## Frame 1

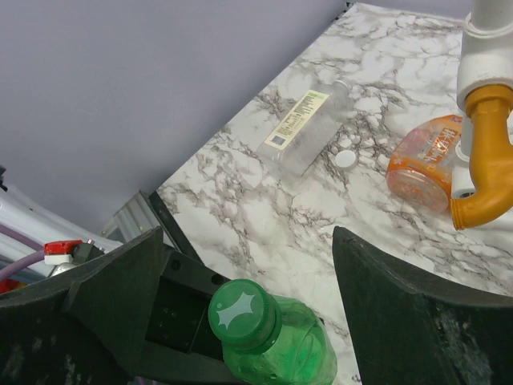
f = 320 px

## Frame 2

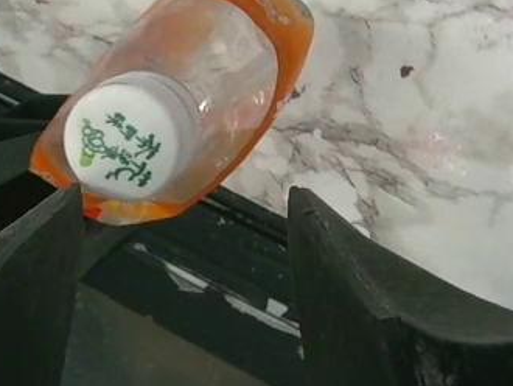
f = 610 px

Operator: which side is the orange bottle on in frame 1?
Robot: right
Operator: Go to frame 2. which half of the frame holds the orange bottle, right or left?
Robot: left
